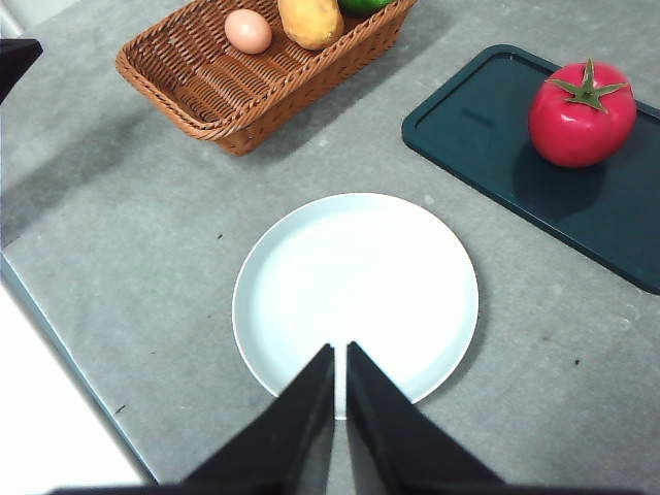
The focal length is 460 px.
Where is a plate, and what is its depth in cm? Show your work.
Pixel: (356, 295)
Edge pixels: (233, 331), (475, 276)
Apparent size = √((475 − 233)² + (331 − 276)²) = 248 px
Actual size ≈ 18.5 cm
Distance from the camera = focal length × actual size / apparent size = 460 × 18.5 / 248 = 34.3 cm
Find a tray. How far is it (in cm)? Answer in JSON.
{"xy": [485, 123], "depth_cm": 43.7}
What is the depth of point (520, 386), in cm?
31.8
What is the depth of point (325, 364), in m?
0.107
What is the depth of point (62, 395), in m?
0.365
